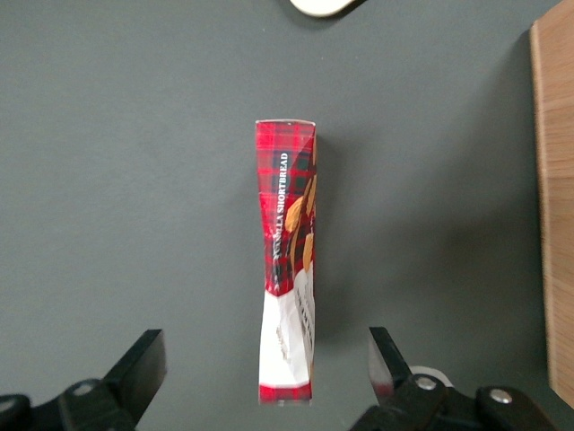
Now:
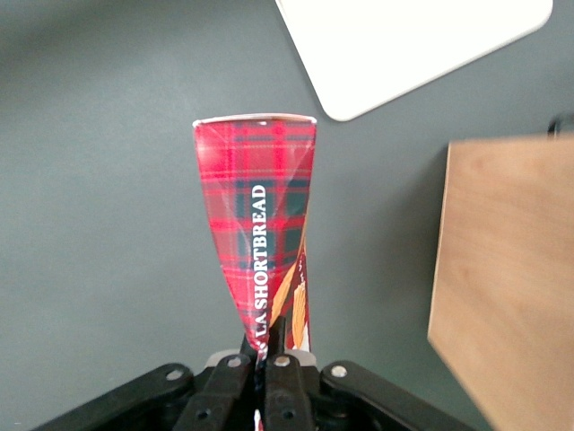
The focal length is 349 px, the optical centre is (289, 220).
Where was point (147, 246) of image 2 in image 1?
[45, 288]
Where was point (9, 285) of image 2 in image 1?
out of view
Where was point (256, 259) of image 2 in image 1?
moved
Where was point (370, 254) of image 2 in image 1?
[419, 251]
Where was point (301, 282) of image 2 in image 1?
moved
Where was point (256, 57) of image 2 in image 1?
out of view
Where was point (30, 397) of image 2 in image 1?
out of view
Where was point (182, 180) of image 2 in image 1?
[81, 169]
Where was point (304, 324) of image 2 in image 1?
moved
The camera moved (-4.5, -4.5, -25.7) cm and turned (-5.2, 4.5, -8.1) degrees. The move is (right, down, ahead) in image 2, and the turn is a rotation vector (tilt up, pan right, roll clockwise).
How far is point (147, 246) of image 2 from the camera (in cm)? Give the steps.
Same point in image 1: (45, 288)
Lens distortion: small
Without the rotation = (45, 288) rotated by (5.2, -4.5, 8.1) degrees = (-1, 220)
Parallax in x = -1 - 147 = -148 px
Pixels from centre = -1 - 289 = -290 px
Depth = (focal length · move right - pixels from centre · move ahead) / parallax = (349 · (-4.5) - (-290) · (-25.7)) / (-148) = (-1570.5 - 7453) / (-148) = -9023.5 / (-148) = 61.0 cm
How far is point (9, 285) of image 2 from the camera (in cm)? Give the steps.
Same point in image 1: out of view, so can't triangulate
Depth by eye ≈ 61.7 cm
